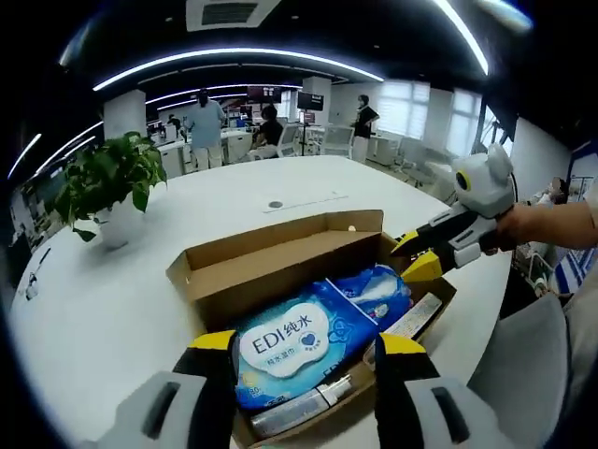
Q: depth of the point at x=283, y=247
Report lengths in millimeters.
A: 338 mm
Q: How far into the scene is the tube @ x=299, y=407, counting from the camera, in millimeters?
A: 144 mm
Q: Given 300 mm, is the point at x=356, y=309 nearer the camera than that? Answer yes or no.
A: Yes
